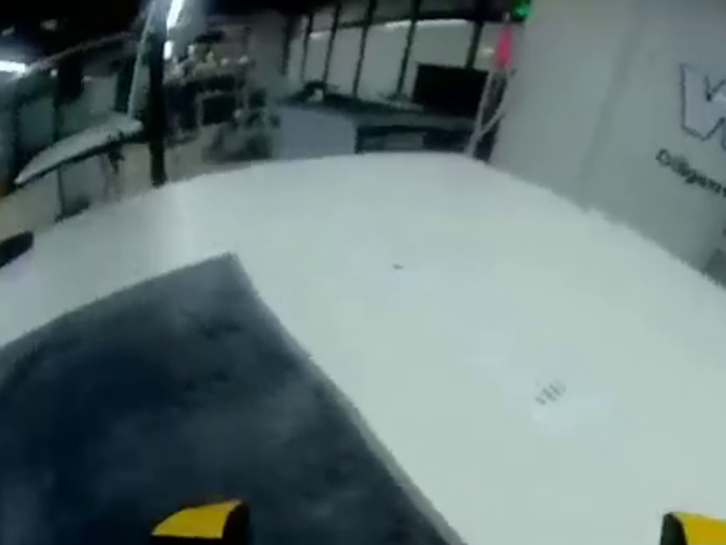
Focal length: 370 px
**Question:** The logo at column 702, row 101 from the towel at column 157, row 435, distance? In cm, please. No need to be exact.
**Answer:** Somewhere around 264 centimetres.

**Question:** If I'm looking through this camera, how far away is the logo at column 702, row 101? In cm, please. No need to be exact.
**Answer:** Its depth is about 136 centimetres.

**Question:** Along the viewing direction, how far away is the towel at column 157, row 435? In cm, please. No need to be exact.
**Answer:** Estimated at 19 centimetres.

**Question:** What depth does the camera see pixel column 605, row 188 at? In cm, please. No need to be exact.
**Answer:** It's 202 centimetres away.

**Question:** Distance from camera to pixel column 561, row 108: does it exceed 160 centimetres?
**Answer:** yes

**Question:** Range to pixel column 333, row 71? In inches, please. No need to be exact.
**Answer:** Depth: 188 inches.

